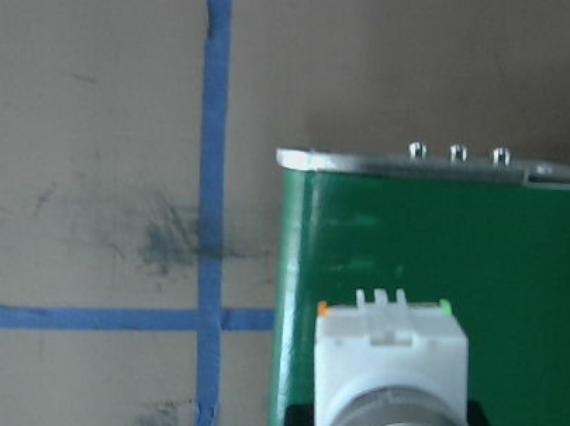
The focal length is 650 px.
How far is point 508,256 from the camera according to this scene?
0.212m

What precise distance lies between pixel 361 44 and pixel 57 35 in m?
0.126

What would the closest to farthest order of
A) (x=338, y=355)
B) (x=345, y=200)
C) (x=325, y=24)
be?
(x=338, y=355), (x=345, y=200), (x=325, y=24)

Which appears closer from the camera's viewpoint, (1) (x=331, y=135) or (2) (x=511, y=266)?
(2) (x=511, y=266)

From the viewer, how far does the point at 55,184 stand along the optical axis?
0.928 feet

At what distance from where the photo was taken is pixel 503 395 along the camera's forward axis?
21.9 centimetres

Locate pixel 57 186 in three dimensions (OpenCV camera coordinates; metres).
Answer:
(-0.096, -0.011, 0.283)

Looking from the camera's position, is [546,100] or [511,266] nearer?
[511,266]

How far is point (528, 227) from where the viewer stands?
0.690 ft

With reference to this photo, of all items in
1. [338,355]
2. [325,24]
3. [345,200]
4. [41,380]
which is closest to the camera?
[338,355]

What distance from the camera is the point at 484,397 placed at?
8.63 inches

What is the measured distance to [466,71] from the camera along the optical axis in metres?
0.275

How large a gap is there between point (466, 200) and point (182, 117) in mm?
129

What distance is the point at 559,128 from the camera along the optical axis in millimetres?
278

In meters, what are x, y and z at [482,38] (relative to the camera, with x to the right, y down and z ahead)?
(0.084, -0.075, 0.273)

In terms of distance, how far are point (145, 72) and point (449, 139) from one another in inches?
5.21

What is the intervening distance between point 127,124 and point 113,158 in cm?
1.6

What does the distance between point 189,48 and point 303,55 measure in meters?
0.048

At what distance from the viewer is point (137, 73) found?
0.276 m

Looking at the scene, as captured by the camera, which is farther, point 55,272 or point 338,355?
point 55,272

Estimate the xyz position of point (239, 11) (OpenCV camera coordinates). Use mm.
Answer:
(-19, -84, 272)

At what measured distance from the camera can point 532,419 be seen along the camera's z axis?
221 mm

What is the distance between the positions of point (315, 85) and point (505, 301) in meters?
0.121
